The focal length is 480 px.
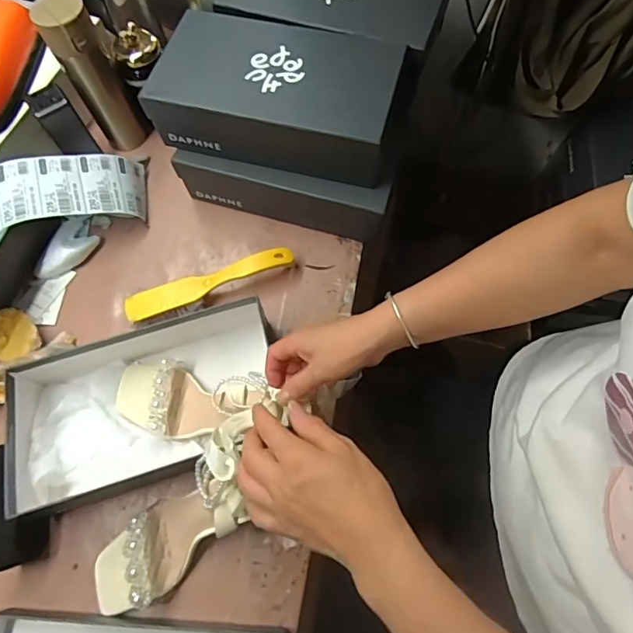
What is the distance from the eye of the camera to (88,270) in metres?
0.686

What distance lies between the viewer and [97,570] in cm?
55.9

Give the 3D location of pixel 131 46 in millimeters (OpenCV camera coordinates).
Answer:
(-262, -386, 639)

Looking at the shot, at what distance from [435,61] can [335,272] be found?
1.333 ft

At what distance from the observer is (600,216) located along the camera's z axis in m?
0.364

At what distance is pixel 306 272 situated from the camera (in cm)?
67.1

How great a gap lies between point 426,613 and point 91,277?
58.3 cm

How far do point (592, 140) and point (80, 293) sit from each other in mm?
867

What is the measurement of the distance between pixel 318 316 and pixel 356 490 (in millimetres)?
333

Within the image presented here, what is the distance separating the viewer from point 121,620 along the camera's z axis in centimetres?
54.3

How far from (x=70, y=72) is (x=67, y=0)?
3.70 inches

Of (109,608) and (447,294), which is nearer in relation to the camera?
(447,294)

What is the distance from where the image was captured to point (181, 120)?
57.3 centimetres

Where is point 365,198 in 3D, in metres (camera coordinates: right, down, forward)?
(0.063, -0.155, 0.600)

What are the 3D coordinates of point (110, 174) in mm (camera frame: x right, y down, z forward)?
(-292, -207, 665)

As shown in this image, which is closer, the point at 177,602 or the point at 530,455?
the point at 530,455

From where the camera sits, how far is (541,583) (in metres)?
0.420

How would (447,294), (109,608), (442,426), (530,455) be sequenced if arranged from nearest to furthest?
(530,455), (447,294), (109,608), (442,426)

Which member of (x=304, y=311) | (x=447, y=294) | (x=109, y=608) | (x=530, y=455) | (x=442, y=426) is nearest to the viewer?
(x=530, y=455)

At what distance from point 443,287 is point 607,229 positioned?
0.134 meters

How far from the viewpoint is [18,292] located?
655 millimetres

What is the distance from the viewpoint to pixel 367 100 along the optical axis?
529 mm

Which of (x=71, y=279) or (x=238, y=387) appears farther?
(x=71, y=279)
